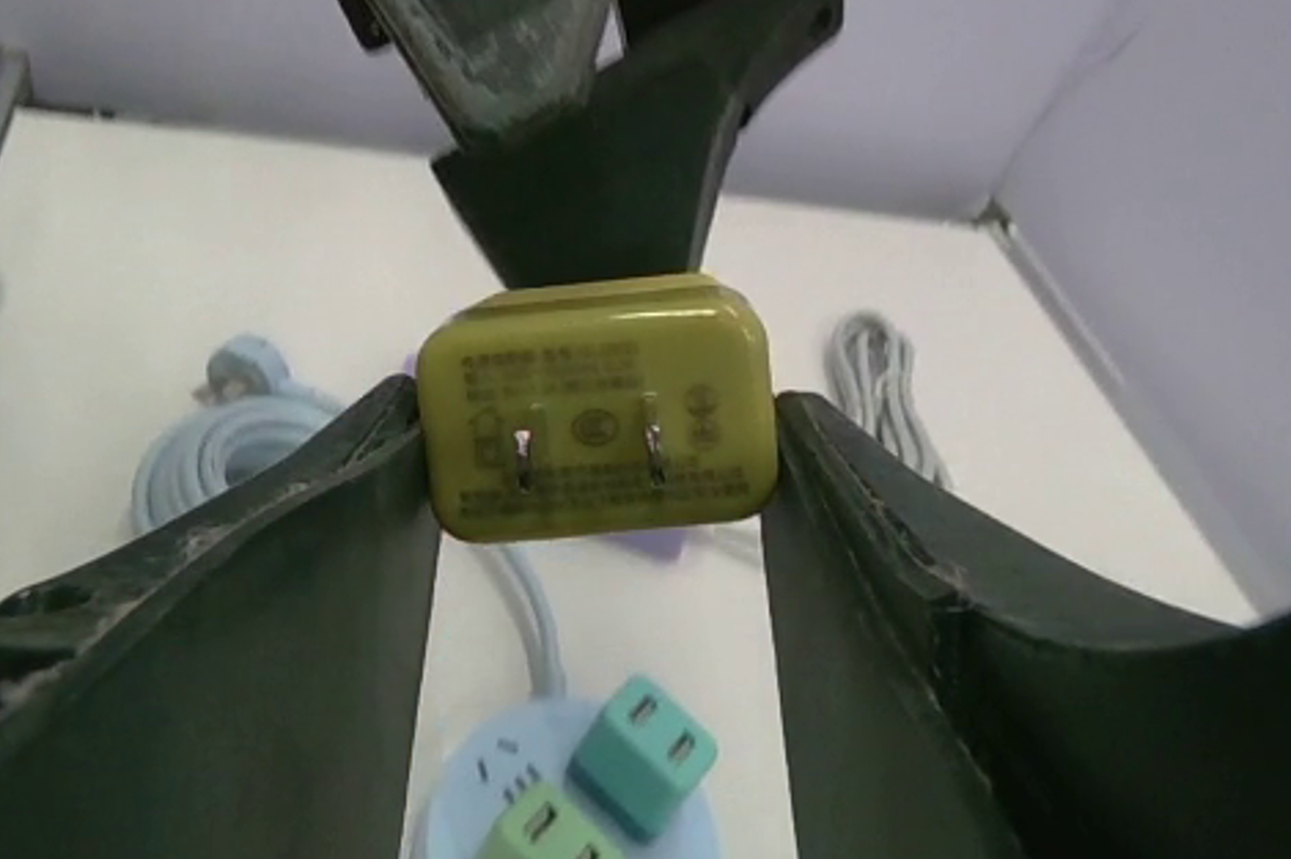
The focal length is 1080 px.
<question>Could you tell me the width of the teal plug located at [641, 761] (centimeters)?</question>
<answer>3.9 cm</answer>
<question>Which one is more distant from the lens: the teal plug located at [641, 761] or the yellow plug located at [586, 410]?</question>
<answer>The teal plug</answer>
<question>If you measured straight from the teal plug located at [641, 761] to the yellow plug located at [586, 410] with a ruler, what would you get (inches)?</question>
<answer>11.3 in</answer>
